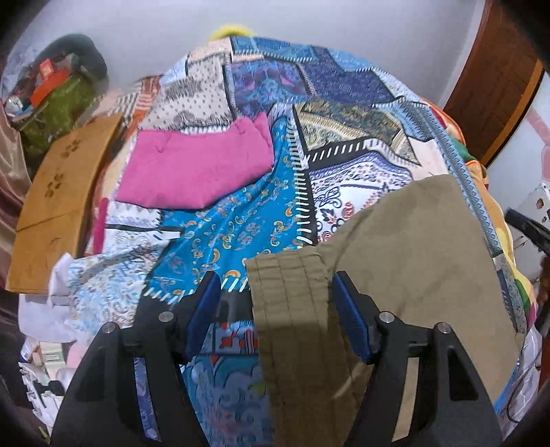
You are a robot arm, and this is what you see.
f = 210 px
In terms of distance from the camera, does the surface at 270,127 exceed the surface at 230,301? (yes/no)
yes
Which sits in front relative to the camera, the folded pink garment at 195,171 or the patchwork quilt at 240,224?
patchwork quilt
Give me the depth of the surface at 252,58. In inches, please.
17.0
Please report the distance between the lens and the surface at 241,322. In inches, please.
6.2
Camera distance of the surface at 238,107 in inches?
15.9
